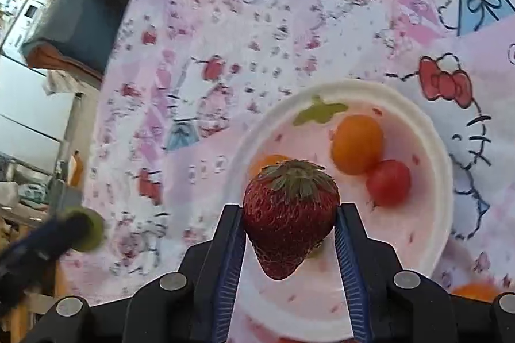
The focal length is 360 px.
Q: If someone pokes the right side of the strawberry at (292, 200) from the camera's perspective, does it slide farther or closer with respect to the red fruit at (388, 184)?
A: farther
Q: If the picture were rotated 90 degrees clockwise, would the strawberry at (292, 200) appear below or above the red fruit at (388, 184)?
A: above
